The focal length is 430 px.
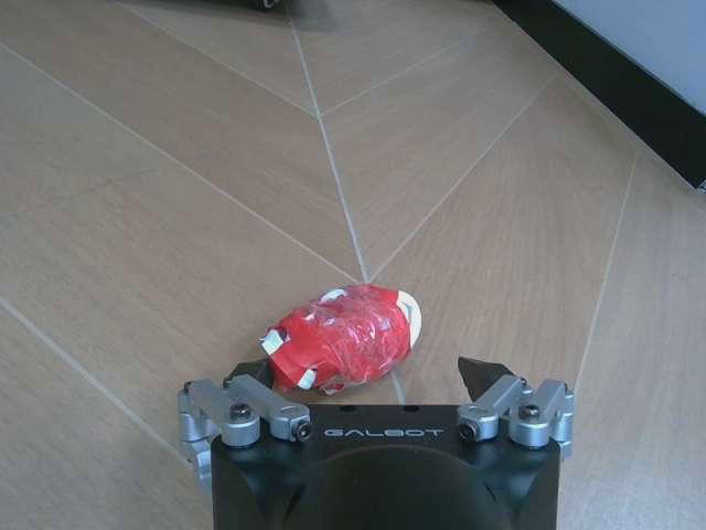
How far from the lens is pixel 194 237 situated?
10.61 inches

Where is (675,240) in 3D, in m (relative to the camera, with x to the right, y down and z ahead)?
(0.315, -0.028, 0.409)

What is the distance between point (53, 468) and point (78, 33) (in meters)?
0.396

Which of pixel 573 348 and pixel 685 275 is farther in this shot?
pixel 685 275

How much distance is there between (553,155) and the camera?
466mm

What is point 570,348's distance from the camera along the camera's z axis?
284mm

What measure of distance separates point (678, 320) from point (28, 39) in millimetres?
587

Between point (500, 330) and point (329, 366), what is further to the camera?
point (500, 330)

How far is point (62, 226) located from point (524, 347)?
29.2 centimetres

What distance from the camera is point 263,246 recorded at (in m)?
0.278

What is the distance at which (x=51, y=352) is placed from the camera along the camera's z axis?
202 millimetres

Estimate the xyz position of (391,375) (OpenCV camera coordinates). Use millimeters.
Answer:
(24, 59, 238)

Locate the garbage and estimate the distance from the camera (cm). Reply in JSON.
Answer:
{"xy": [344, 335], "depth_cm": 19.3}

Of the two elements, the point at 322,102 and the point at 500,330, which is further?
the point at 322,102

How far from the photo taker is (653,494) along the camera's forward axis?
0.229 meters

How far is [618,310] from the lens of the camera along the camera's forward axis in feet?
1.053

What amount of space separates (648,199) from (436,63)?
30.1 cm

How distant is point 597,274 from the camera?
1.127 feet
